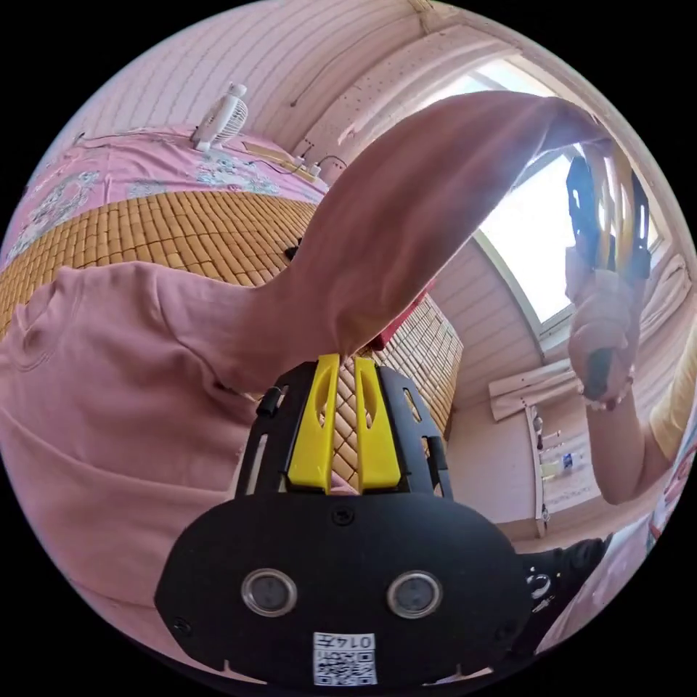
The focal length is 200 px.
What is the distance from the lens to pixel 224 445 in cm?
18.0

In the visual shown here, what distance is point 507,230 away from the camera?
3.388 feet

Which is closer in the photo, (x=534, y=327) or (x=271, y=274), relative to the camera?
(x=271, y=274)

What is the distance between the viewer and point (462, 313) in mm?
1397

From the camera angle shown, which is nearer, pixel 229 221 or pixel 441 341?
pixel 229 221

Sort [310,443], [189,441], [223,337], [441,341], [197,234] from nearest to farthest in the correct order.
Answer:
[310,443], [189,441], [223,337], [197,234], [441,341]

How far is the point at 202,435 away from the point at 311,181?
1.197 meters

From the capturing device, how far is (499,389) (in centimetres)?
134.1

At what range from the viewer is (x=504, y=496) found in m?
0.803

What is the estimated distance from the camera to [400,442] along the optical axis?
0.236ft

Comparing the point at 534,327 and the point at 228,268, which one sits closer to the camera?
the point at 228,268

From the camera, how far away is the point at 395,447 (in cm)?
7.1

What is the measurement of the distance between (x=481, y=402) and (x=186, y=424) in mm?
1989

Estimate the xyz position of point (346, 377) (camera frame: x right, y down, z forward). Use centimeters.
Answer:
(-0.9, 4.0, 35.9)

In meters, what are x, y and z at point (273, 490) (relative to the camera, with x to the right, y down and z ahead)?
(-0.025, 0.043, 0.054)

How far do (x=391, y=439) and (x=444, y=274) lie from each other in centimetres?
157.1

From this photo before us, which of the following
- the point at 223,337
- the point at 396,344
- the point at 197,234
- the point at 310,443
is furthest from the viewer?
the point at 396,344

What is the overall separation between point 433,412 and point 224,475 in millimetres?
469

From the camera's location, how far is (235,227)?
14.43 inches

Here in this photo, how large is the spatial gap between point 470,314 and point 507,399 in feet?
2.358

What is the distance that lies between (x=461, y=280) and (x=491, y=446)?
1223 mm

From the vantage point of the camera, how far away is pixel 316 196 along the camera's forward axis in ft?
2.503

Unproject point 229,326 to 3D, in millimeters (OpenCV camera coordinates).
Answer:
(-158, -36, 233)
